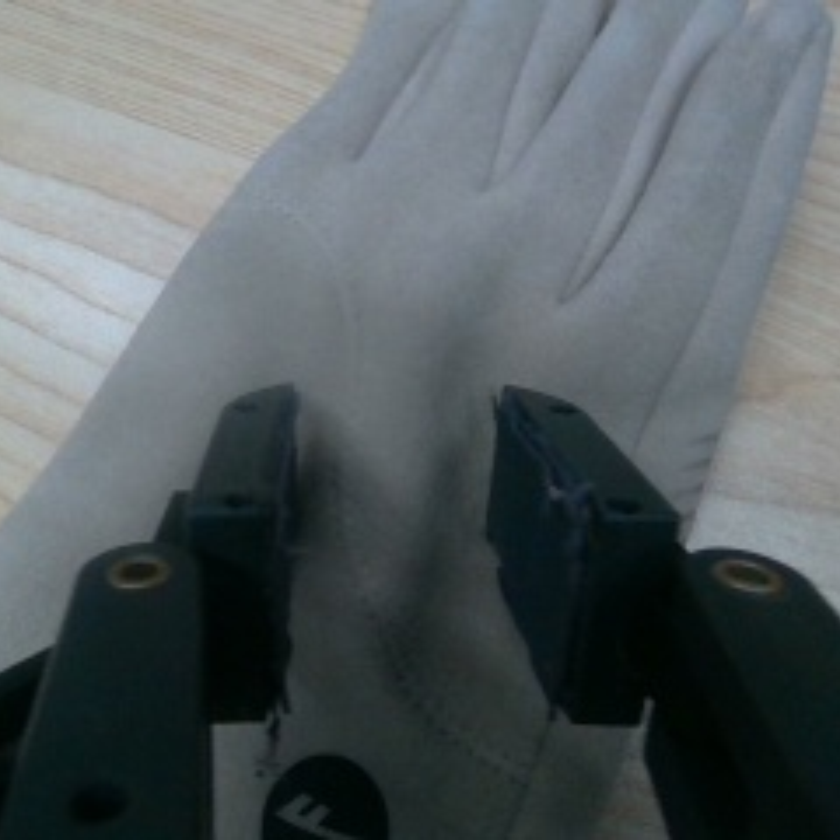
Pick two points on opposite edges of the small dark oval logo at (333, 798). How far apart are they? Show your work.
Actual size ≈ 1.3 cm
Edges: (267, 798), (383, 798)
Apparent size = 383 - 267 = 116 px
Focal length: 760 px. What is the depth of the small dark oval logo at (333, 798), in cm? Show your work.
Depth = focal length × actual size / apparent size = 760 × 1.3 / 116 = 8.5 cm
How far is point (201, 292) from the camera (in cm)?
11.6
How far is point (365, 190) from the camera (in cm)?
11.7
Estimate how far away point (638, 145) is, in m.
0.117
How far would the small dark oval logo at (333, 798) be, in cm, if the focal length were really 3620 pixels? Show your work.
Depth = focal length × actual size / apparent size = 3620 × 1.3 / 116 = 40.6 cm
